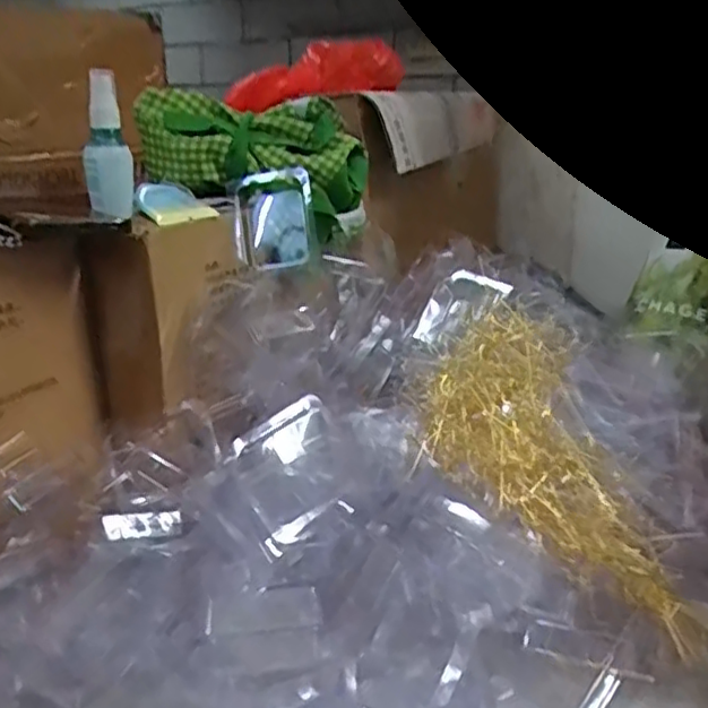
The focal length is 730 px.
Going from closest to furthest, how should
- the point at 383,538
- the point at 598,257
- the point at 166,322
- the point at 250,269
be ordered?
the point at 383,538
the point at 166,322
the point at 250,269
the point at 598,257

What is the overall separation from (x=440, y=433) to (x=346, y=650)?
6.04 inches

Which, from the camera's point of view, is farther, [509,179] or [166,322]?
[509,179]

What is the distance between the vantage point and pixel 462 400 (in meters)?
0.489

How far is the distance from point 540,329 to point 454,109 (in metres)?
0.472

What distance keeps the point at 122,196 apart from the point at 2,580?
0.323 m

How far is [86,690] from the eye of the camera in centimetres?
48.0

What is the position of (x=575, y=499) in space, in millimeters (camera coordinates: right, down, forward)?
(147, 97, 488)

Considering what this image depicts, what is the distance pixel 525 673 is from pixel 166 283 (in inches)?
15.57

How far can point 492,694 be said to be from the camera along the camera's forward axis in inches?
18.27

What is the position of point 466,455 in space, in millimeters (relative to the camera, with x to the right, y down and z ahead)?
(75, 68, 491)

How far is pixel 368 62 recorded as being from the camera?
0.825 meters

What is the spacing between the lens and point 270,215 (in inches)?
27.12

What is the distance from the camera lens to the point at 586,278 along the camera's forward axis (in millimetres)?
1055

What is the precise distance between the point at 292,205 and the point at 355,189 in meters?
0.063

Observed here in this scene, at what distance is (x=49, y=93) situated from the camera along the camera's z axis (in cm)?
74.6

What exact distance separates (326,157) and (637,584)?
0.449m

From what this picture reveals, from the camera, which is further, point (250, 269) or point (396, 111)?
point (396, 111)

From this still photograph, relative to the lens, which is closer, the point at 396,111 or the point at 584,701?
the point at 584,701

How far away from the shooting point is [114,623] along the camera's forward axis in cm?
50.2

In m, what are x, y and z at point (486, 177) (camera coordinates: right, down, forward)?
(0.189, -0.251, 1.041)

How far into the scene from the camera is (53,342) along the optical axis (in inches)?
23.06

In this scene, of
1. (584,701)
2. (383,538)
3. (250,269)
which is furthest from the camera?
(250,269)
